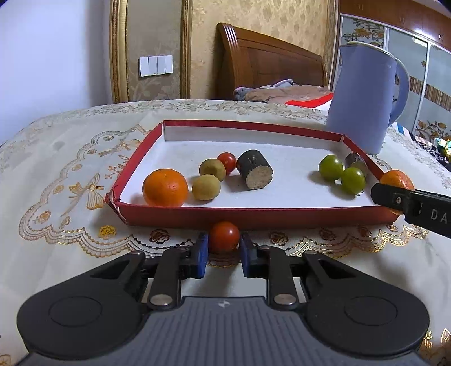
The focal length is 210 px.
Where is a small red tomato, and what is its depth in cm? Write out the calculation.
Position in the image: (224, 234)
Edges: (223, 221), (223, 253)
Apparent size = 253 - 221 = 32 px
Real size ≈ 2.5 cm
Distance = focal length · real size / apparent size = 210 · 2.5 / 32 = 16.4 cm
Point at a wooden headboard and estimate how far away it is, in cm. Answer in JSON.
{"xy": [256, 60], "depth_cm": 120.1}
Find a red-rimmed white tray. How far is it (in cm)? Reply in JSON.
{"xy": [298, 198], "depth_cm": 23.1}
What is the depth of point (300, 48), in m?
1.611
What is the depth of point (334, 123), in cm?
40.2
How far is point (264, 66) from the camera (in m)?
1.278
